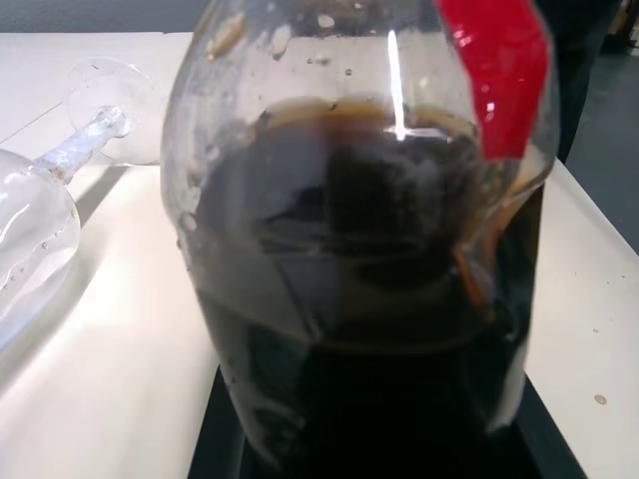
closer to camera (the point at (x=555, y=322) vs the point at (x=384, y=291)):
The point at (x=384, y=291)
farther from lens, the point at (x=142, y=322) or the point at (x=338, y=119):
The point at (x=142, y=322)
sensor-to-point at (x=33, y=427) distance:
4.9 inches
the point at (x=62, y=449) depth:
4.7 inches
